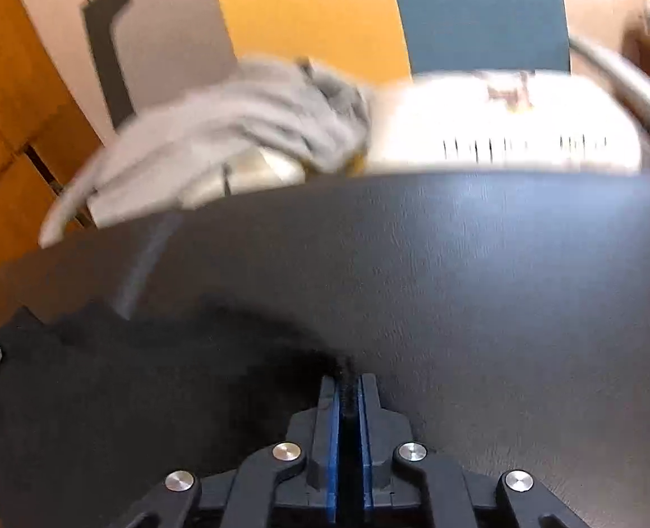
Question: Taking the spot at <445, 389> as the reference, how far behind it is the spot at <184, 396> in depth?
Answer: 1.0in more distance.

Question: Taking the spot at <491, 301> as the reference, how far behind it is the spot at <544, 182> in depth?
Answer: 2.0in more distance.

Question: Taking the spot at <510, 460> as the reference, how far behind it is the spot at <56, 193> in depth?
Answer: 34.9in more distance.

Question: How far from the camera would you say the spot at <303, 291> is?
Answer: 9.4in or so.

Question: Find the real distance, not the image one, between the spot at <544, 182> and the spot at <184, 396>.
Answer: It comes to 12.4in.

